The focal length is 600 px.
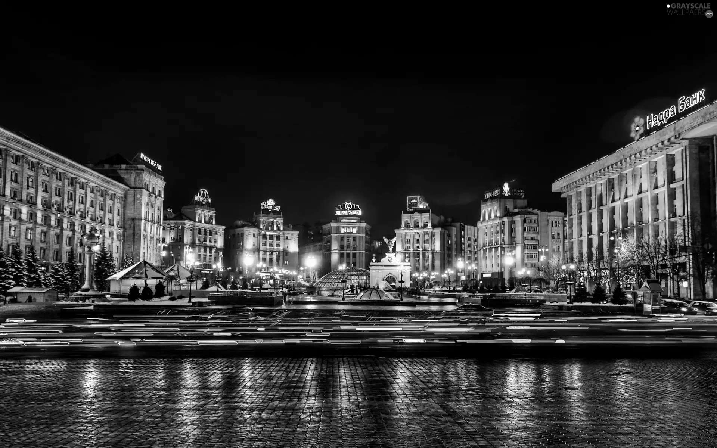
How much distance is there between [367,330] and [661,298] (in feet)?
84.6

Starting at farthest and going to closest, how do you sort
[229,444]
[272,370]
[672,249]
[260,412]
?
[672,249], [272,370], [260,412], [229,444]

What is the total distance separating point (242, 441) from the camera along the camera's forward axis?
7836 millimetres

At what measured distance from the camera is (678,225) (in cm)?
7512

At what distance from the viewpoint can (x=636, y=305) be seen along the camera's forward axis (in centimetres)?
3828

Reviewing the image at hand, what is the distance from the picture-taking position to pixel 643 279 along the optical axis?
246 feet

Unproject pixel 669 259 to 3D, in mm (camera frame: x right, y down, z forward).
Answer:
(31920, 3666, 62000)

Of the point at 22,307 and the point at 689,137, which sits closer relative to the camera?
the point at 22,307

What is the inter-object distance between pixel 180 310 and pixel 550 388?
95.8 feet

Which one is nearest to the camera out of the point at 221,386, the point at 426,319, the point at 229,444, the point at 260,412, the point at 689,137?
the point at 229,444

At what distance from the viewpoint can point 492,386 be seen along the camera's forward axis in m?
12.1

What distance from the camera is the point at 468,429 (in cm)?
859

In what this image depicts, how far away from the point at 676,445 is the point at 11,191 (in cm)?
8677

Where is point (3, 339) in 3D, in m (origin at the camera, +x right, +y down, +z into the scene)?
(-12.08, 3.95, 20.55)

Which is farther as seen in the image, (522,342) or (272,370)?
(522,342)

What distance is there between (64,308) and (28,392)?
27115 millimetres

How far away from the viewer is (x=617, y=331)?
81.1 ft

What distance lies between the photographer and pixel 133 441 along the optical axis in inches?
308

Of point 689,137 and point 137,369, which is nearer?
point 137,369

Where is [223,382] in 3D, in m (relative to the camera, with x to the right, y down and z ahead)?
(-2.79, 3.26, 12.42)

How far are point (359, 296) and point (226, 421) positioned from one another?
51.3m

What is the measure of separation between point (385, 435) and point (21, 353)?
1390 centimetres

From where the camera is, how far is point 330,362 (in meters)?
15.7
